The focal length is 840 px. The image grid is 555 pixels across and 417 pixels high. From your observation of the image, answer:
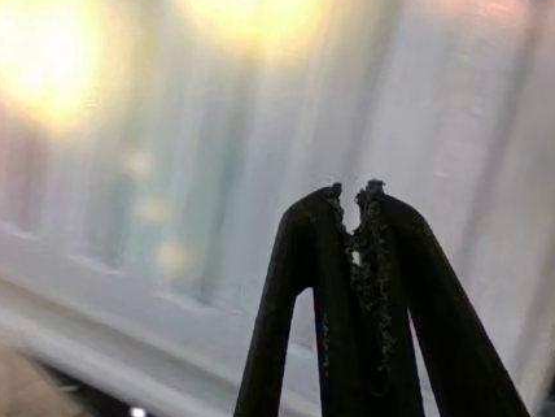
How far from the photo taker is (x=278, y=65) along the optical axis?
0.718 ft

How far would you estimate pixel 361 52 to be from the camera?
211 millimetres

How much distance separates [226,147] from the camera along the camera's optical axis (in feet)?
0.750

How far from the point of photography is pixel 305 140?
0.722 ft

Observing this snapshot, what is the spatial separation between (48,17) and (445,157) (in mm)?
119

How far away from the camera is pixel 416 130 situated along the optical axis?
8.23 inches

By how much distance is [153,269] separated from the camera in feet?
0.796

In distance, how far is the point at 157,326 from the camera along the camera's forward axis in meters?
0.245

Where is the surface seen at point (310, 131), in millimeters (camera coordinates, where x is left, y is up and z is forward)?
(-8, 19, 219)

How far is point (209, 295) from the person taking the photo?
0.239 meters

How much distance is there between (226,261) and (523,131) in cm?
8.7

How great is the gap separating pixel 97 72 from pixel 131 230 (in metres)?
0.046

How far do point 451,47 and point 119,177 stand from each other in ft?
0.327

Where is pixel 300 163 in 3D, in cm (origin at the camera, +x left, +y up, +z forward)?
(-0.6, 1.2, 22.2)

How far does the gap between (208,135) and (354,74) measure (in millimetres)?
44

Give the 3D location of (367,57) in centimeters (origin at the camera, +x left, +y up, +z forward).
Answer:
(-2.2, 3.7, 21.0)

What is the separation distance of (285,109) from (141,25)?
0.154 feet

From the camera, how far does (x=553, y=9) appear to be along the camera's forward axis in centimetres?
19.2
